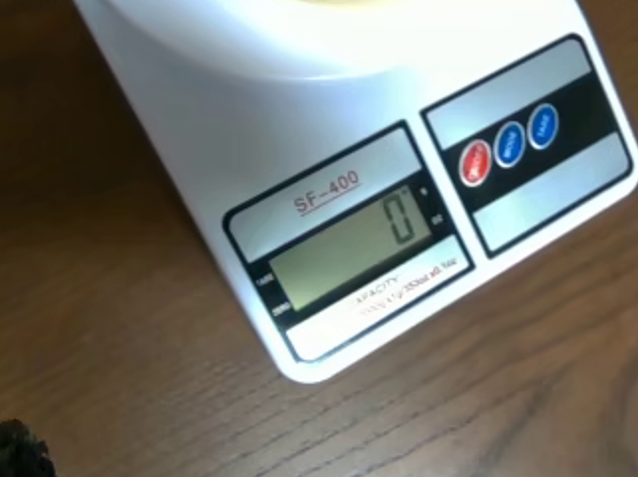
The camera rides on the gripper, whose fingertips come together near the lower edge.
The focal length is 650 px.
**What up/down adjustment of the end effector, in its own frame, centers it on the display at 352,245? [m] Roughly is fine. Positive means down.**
0.02

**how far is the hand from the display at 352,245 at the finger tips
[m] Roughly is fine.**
0.12

